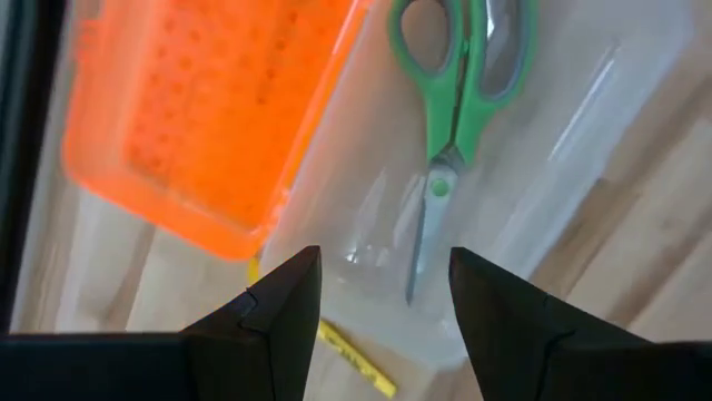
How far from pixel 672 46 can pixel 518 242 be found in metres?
0.129

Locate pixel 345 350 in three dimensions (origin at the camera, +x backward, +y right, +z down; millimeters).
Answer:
(-256, -9, 104)

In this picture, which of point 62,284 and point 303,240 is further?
point 62,284

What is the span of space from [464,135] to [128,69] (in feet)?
0.682

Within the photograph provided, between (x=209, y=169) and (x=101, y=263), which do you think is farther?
(x=101, y=263)

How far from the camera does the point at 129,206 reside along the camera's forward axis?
23.9 centimetres

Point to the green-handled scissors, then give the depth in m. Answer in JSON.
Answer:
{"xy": [451, 123], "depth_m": 0.198}

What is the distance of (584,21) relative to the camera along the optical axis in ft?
0.618

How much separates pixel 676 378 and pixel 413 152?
18.3 cm

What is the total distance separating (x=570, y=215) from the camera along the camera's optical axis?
21.3 cm

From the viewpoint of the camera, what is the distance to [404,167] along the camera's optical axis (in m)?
0.219

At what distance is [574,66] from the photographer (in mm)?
193

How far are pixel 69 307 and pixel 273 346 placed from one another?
0.318 metres

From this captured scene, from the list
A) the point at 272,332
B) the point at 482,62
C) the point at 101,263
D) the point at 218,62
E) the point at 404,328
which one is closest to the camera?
the point at 272,332

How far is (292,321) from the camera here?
2.80 inches

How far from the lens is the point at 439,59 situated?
0.646 feet

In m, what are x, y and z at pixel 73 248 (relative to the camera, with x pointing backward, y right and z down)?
(-0.272, -0.217, 0.035)

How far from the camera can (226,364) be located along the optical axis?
4.4 cm
